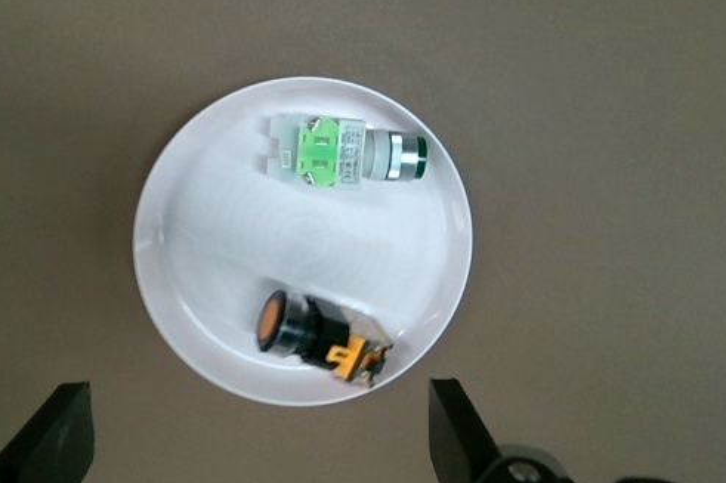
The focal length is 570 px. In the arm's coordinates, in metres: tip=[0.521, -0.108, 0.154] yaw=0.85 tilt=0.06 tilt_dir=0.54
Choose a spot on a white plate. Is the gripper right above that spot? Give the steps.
White plate: at (226, 235)
Spot straight below the gripper: (260, 248)
Offset right in the image ≈ -0.019 m
Offset up in the image ≈ 0.008 m
Image right, in the arm's axes = (cos(yaw), sin(yaw)) = (cos(0.85), sin(0.85)) = (0.660, 0.751)
Image up, in the arm's axes = (-sin(yaw), cos(yaw)) = (-0.751, 0.660)
Move = offset right × image right + offset up × image up = -0.019 × (0.660, 0.751) + 0.008 × (-0.751, 0.660) = (-0.019, -0.009) m
Goal = tip + move = (0.521, -0.108) + (-0.019, -0.009) = (0.502, -0.117) m
Length of the move = √((-0.019)² + (-0.009)²) = 0.021 m
Lined up (within 0.02 m)? 0.021 ≥ 0.02, so no
